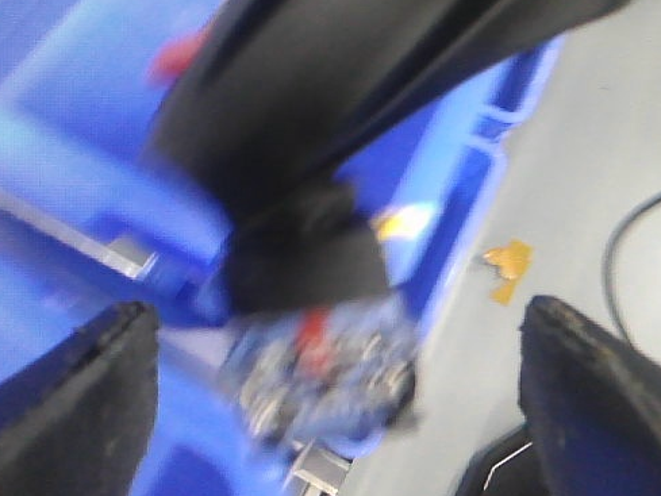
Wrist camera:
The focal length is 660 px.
Could you tell me how far apart the surface at (x=179, y=238) and the surface at (x=618, y=176) really are in cm? 135.5 centimeters
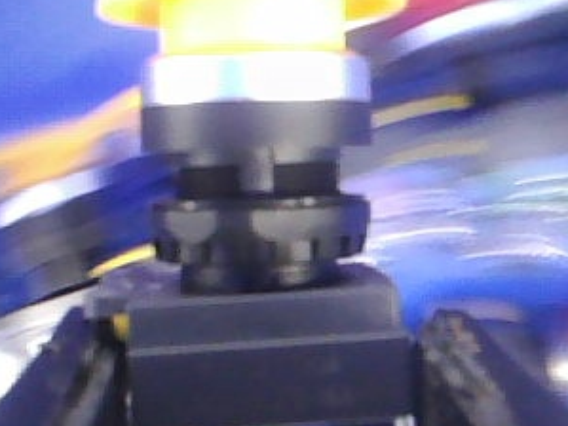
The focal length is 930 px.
Could you tell me how far apart the surface at (x=369, y=377) and the surface at (x=504, y=56) really are in cm? 16.4 centimeters
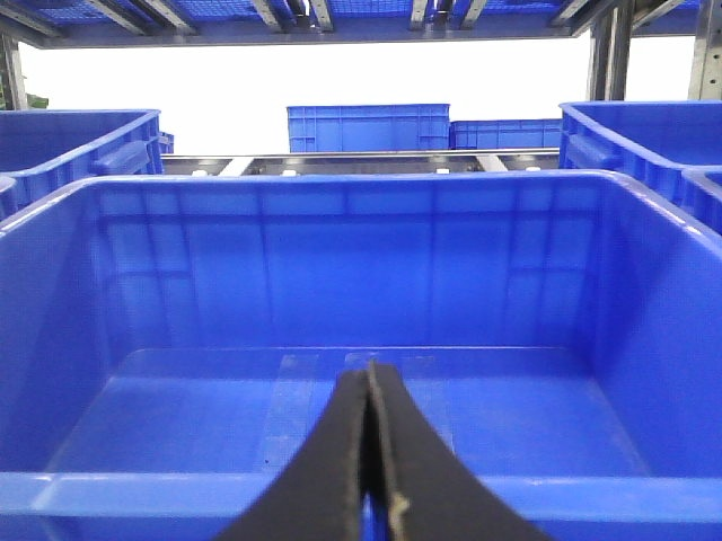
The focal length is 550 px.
Could you tell me how far apart the surface at (x=289, y=497) and the surface at (x=648, y=454) really are in cm? 37.2 centimeters
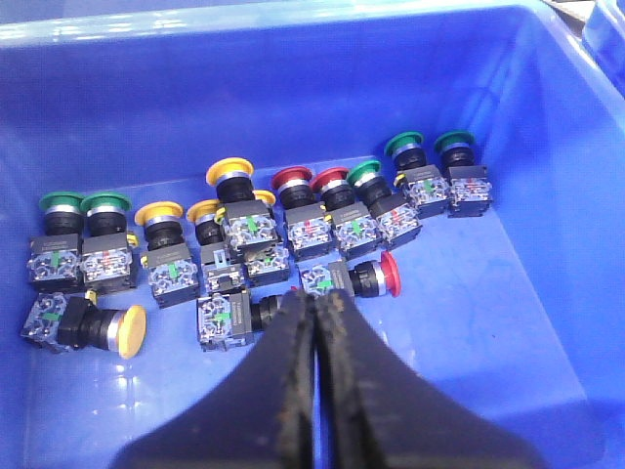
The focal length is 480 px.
Could you tell me how far apart the surface at (x=392, y=405) and the surface at (x=258, y=353) really are in cm? 2.9 centimeters
